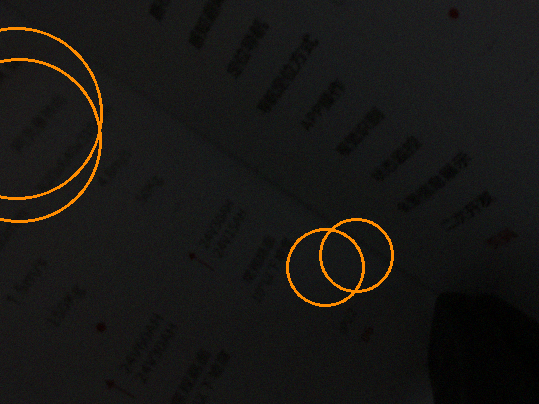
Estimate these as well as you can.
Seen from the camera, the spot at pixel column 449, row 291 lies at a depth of 0.116 metres.
